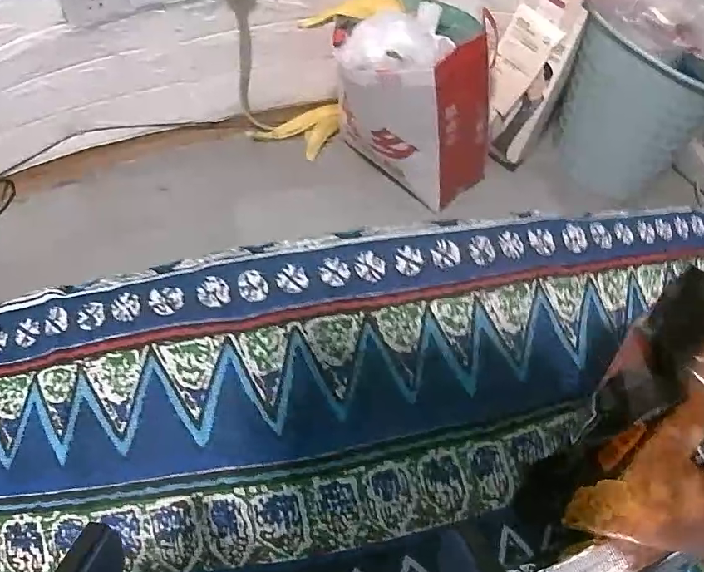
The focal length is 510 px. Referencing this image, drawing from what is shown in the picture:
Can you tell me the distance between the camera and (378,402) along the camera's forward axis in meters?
0.169

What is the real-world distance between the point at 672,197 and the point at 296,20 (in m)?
0.685

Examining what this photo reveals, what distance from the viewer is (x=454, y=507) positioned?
15.8 centimetres

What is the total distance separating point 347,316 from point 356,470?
0.052 m

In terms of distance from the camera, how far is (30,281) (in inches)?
24.82

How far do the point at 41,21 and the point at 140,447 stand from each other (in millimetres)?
649

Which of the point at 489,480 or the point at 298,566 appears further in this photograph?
the point at 489,480

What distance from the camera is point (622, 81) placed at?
23.03 inches

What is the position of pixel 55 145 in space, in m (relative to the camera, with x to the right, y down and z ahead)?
(-0.452, -0.247, 0.692)

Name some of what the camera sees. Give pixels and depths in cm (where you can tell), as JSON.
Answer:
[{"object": "pale blue bin", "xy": [631, 116], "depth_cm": 62.0}, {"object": "orange bag", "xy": [697, 449]}, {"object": "red-and-white bag", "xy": [415, 108], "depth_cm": 54.3}]

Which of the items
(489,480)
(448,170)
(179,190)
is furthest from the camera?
(179,190)

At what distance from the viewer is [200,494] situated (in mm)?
148

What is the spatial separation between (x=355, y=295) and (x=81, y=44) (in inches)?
25.04

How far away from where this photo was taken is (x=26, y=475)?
0.136 meters

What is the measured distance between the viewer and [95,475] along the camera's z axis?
14.2 centimetres

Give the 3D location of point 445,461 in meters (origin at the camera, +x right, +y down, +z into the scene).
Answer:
(0.033, 0.058, 0.165)

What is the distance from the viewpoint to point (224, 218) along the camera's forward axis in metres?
0.695

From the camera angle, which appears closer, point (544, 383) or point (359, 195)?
point (544, 383)
